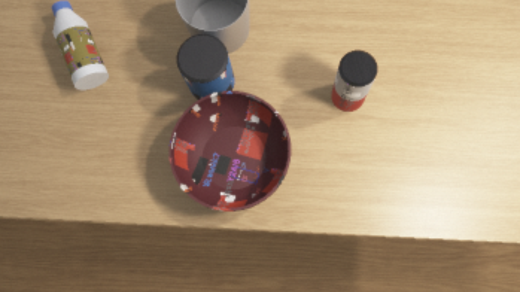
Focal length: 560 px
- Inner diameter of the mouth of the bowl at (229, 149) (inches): 6.7
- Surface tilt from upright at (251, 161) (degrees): 90
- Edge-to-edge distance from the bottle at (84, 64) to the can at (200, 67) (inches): 4.9
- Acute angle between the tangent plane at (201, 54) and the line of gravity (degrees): 90
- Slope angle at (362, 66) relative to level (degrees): 0
